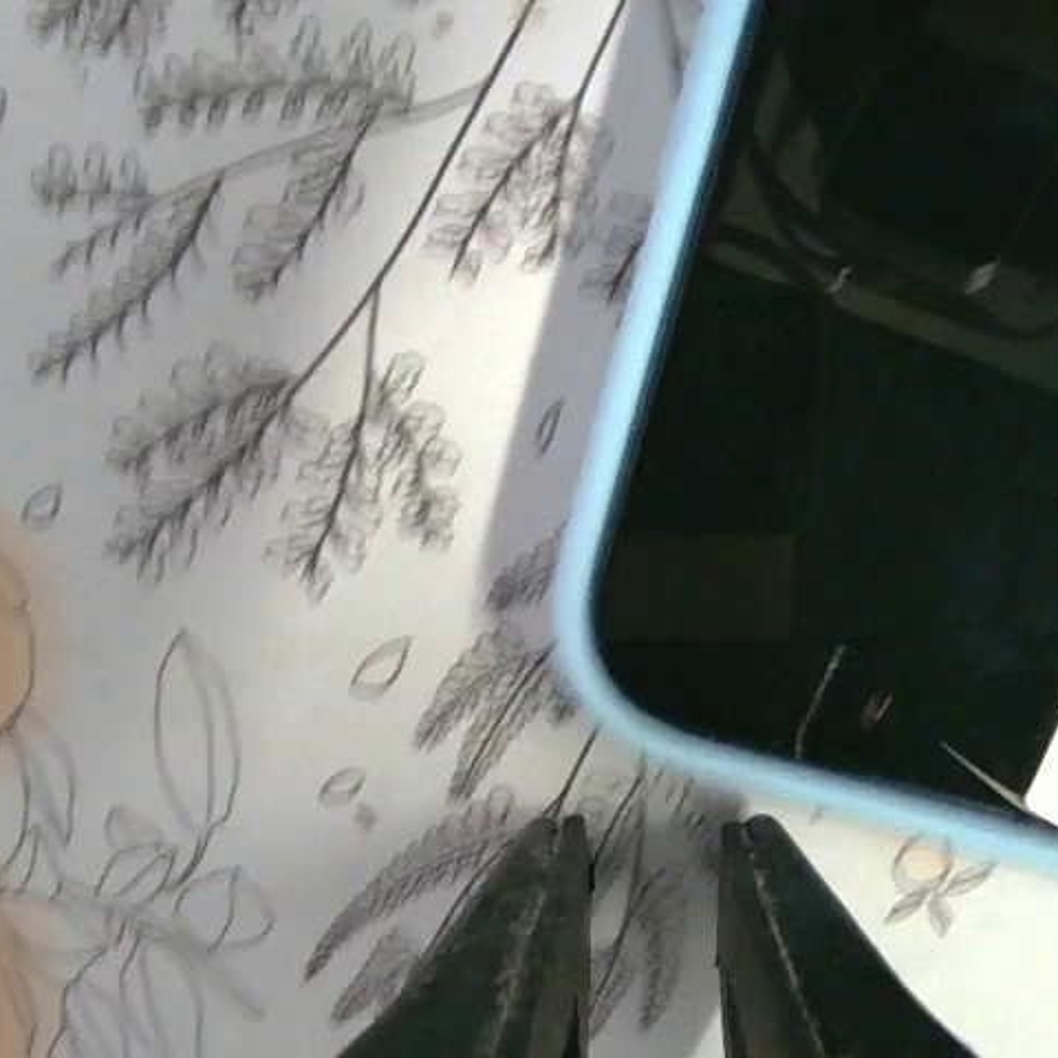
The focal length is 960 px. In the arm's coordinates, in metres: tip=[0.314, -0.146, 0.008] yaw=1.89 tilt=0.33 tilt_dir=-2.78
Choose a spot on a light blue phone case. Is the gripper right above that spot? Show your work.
Light blue phone case: pixel (737, 770)
Spot straight below the gripper: (653, 861)
Gap right in the image ~ 0.008 m
Gap up in the image ~ 0.012 m
Image right, in the arm's axes = (cos(yaw), sin(yaw)) = (cos(1.89), sin(1.89)) = (-0.314, 0.949)
Image up, in the arm's axes = (-sin(yaw), cos(yaw)) = (-0.949, -0.314)
Move = gap right * image right + gap up * image up = 0.008 * (-0.314, 0.949) + 0.012 * (-0.949, -0.314) = (-0.014, 0.004) m
Goal = tip + move = (0.314, -0.146) + (-0.014, 0.004) = (0.300, -0.142) m
Length of the move = sqrt((-0.014)**2 + 0.004**2) = 0.015 m
Lined up (within 0.02 m)? 0.015 < 0.02, so yes
